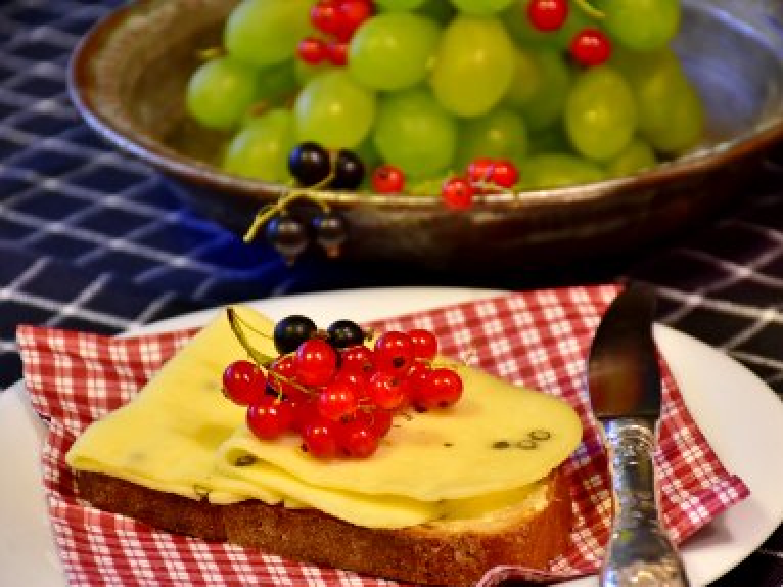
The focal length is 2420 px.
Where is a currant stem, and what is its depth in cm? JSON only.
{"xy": [283, 207], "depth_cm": 67.7}
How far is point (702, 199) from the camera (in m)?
0.698
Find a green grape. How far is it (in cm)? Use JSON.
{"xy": [663, 99], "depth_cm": 74.1}
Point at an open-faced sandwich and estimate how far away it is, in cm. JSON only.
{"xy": [338, 450], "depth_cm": 57.1}
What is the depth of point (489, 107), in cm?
71.0
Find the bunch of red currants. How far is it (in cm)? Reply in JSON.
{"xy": [340, 385], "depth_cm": 57.2}
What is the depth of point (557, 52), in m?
0.735
